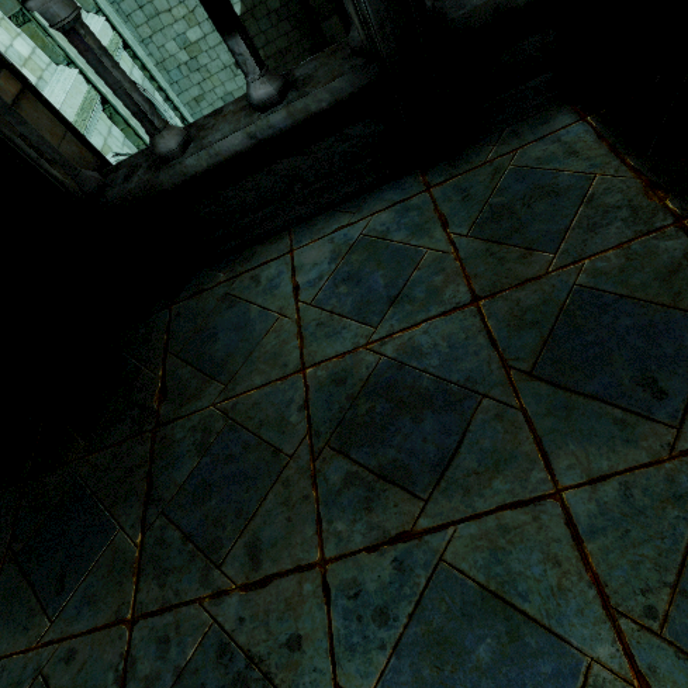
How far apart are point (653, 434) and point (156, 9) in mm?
15352

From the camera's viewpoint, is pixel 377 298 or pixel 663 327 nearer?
pixel 663 327

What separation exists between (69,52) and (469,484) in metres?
11.9

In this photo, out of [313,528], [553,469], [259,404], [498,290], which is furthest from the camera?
[259,404]

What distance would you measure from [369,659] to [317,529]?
0.73m

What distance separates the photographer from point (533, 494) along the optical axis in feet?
7.50

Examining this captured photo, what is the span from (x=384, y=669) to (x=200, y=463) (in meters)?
1.88

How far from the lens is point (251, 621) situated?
2.61 m

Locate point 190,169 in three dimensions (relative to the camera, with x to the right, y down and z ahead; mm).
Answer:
(-1284, -1476, 3957)

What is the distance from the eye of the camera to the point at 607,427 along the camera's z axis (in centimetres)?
230

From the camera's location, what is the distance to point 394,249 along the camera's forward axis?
3706 mm

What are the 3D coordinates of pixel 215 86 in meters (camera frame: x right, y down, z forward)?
(-3.78, -7.70, 13.95)

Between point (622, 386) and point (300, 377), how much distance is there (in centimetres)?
213

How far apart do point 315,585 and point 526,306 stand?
215cm

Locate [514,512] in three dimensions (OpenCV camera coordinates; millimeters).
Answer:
(896, 886, 2283)

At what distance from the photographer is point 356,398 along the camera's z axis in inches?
122

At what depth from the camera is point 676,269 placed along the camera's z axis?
8.45 feet

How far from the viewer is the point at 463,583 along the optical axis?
222cm

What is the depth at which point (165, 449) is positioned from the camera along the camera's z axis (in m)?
3.62

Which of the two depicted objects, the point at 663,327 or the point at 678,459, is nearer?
the point at 678,459

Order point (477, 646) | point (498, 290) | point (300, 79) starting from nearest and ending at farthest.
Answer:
point (477, 646), point (498, 290), point (300, 79)

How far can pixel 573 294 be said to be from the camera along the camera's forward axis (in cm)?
279

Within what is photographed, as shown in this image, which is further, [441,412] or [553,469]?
[441,412]
